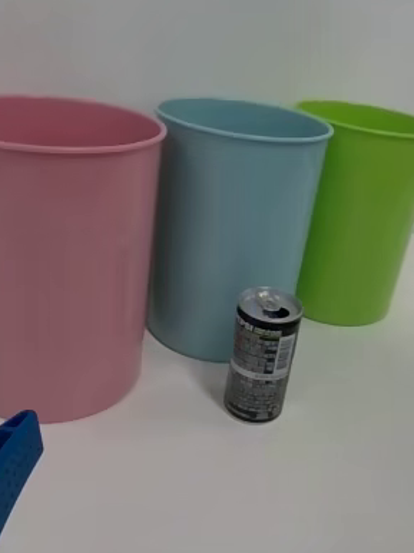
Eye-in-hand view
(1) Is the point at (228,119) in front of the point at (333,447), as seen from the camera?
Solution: no
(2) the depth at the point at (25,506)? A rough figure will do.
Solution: around 38 cm
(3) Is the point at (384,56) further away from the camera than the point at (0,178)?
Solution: yes
